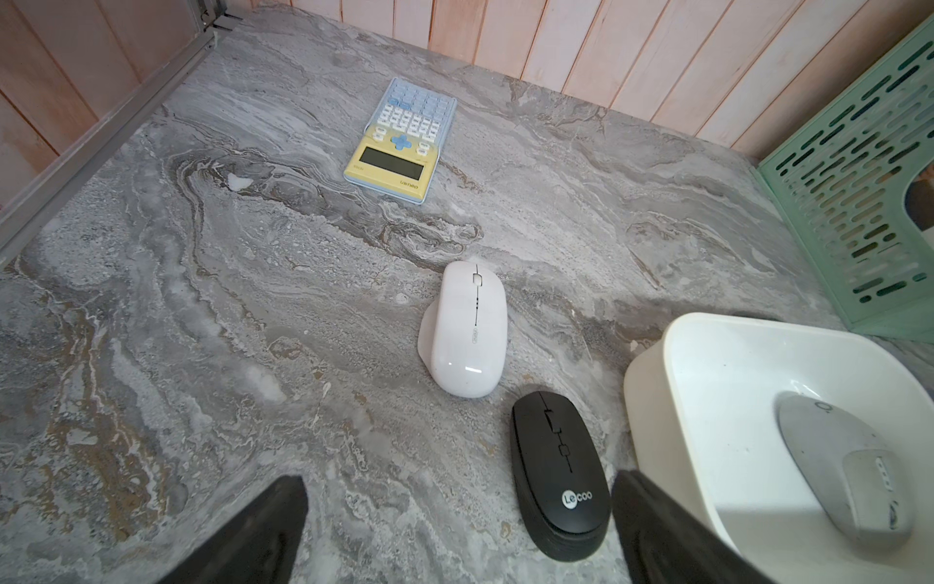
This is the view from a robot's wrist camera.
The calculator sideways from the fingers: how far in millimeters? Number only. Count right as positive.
-64

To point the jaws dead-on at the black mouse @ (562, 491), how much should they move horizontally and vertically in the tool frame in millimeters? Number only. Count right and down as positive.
[64, 103]

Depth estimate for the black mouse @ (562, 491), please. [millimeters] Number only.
202

